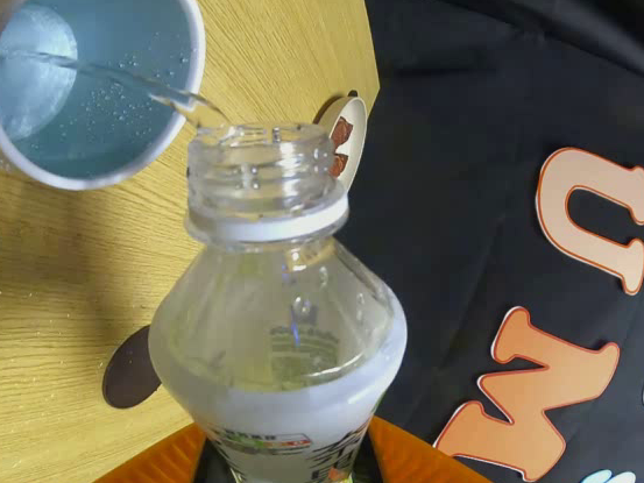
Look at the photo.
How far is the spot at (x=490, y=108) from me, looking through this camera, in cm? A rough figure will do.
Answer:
Looks like 77 centimetres.
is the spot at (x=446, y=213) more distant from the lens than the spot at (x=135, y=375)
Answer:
yes
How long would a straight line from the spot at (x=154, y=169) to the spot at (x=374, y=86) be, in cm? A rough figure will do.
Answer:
Around 65 centimetres, point to point.
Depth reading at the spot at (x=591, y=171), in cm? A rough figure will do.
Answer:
Approximately 69 centimetres.
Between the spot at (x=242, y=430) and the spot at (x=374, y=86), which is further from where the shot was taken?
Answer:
The spot at (x=374, y=86) is further.
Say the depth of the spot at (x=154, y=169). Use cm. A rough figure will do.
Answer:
That's 30 centimetres.
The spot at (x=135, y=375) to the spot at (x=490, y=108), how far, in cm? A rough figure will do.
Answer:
Roughly 89 centimetres.
